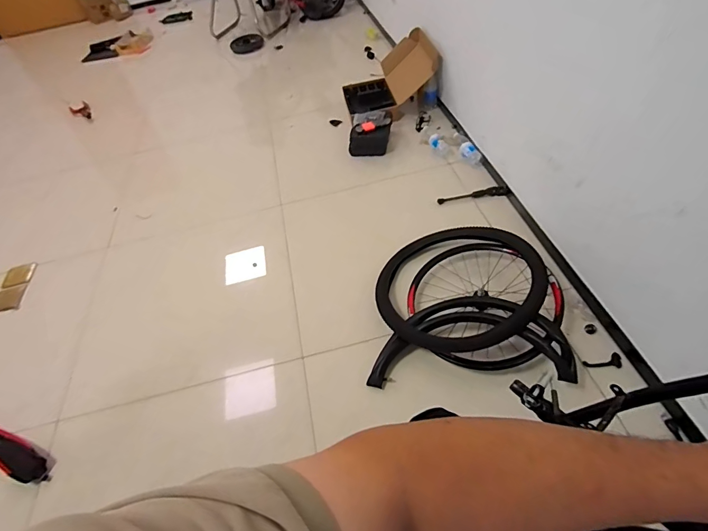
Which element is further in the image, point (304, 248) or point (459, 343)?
point (304, 248)

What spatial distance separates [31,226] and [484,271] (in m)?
2.40

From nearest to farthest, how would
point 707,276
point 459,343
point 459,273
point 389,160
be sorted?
point 707,276, point 459,343, point 459,273, point 389,160

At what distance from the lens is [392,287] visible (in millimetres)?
1385

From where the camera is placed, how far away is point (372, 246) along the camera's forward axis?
1515 mm

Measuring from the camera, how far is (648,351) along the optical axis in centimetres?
105.6

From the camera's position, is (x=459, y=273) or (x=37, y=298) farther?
(x=37, y=298)

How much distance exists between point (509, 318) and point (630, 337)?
0.34m

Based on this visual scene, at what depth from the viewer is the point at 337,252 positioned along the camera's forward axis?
1556 mm

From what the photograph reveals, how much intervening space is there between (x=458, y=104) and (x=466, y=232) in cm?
85.3

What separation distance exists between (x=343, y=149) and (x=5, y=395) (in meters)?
1.70

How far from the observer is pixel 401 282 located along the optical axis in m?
1.38

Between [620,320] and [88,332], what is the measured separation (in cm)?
188.6

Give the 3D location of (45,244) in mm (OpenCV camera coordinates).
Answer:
(-1730, -119, 2226)

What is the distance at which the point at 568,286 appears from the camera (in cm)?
130.9

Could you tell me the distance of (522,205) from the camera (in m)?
1.52

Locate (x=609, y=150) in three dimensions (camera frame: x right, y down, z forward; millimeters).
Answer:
(691, -311, 1071)

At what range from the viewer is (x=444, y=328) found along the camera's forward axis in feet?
3.99

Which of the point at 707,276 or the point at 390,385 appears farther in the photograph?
the point at 390,385

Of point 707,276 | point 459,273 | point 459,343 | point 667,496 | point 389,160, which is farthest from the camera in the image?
point 389,160

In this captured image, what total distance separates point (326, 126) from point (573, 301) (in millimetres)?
1497

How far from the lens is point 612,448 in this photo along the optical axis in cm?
28.4

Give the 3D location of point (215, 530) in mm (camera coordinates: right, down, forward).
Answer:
(-64, 122, 182)
